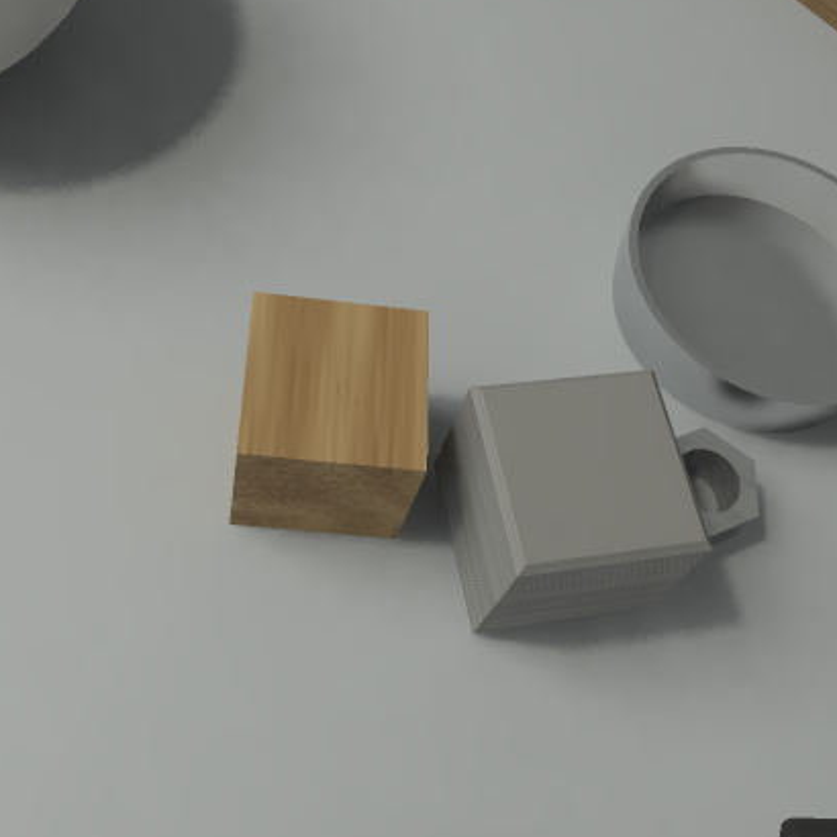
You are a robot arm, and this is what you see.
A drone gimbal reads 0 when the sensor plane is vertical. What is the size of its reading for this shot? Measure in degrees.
61 deg

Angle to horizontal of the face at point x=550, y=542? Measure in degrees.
0 deg

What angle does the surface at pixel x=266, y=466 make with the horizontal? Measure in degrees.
89 deg

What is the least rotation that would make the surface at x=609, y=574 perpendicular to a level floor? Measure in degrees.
0 deg

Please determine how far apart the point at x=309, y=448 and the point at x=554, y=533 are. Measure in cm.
4 centimetres

